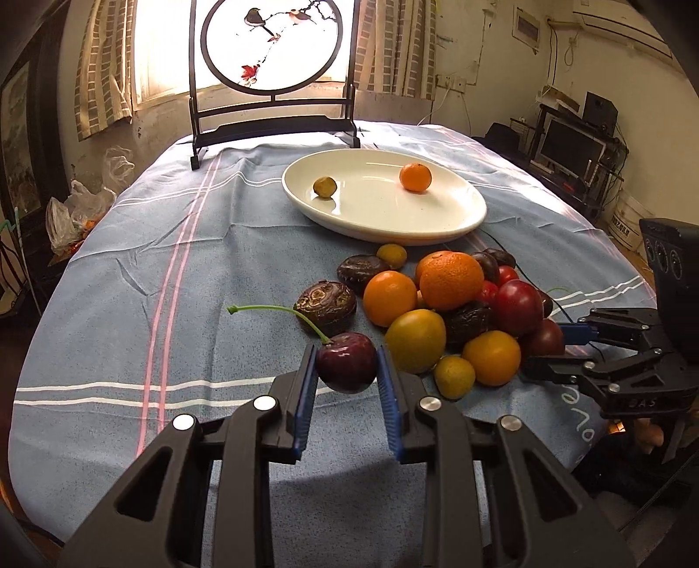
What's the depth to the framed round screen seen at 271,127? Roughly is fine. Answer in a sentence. The framed round screen seen at 271,127 appears at a camera distance of 49 cm.
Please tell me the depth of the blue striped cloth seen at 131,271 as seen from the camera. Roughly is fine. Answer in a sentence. The picture puts the blue striped cloth seen at 131,271 at a depth of 21 cm.
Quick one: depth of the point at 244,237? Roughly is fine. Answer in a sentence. The point at 244,237 lies at roughly 24 cm from the camera.
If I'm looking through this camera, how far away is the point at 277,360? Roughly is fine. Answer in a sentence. From the look of it, the point at 277,360 is 17 cm from the camera.
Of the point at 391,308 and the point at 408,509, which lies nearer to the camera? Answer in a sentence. Of the point at 391,308 and the point at 408,509, nearest the camera position is the point at 408,509.
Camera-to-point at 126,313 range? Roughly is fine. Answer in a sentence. The estimated depth of the point at 126,313 from the camera is 18 cm.
